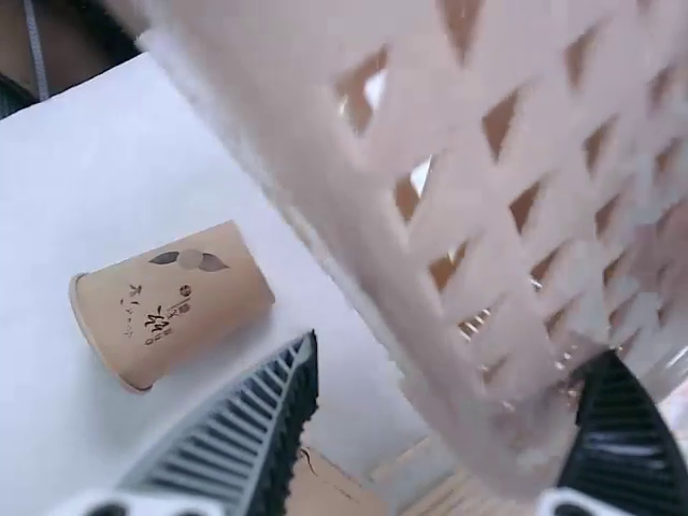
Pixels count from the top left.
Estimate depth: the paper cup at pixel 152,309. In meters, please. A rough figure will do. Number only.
0.24
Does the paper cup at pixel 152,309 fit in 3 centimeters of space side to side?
No
